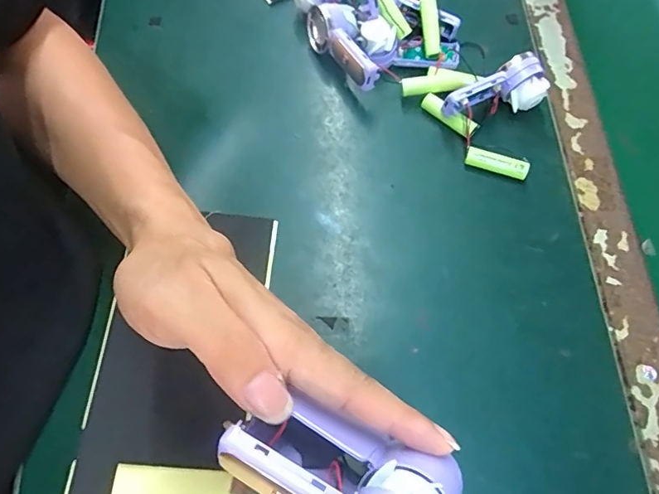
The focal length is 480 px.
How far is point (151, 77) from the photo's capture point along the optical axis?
0.437 m

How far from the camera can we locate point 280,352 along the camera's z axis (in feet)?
0.649

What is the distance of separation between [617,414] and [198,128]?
1.264 feet

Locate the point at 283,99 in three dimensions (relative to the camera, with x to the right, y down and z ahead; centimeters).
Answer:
(-3.9, -12.7, 41.4)

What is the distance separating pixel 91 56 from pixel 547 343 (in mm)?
383

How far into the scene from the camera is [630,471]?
0.992ft

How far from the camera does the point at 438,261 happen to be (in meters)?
0.361

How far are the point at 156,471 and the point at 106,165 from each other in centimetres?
18.8

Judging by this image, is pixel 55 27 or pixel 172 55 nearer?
pixel 55 27

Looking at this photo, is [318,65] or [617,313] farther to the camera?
[318,65]

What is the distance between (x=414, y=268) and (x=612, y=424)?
0.557 feet

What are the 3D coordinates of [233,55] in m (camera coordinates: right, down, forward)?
(-0.087, -0.174, 0.436)

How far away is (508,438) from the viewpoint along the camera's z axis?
307 millimetres

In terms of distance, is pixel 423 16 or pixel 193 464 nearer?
pixel 193 464

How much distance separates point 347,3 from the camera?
423 mm

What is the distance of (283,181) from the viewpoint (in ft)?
1.262

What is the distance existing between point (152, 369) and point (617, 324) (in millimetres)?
324

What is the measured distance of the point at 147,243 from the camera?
235mm

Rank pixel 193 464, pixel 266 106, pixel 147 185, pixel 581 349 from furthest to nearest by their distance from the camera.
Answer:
1. pixel 266 106
2. pixel 581 349
3. pixel 193 464
4. pixel 147 185

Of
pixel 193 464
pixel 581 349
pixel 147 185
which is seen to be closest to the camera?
pixel 147 185

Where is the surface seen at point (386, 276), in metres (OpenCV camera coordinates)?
(0.043, 0.022, 0.358)

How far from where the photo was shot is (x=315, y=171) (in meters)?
0.391

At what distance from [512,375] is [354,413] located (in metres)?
0.175
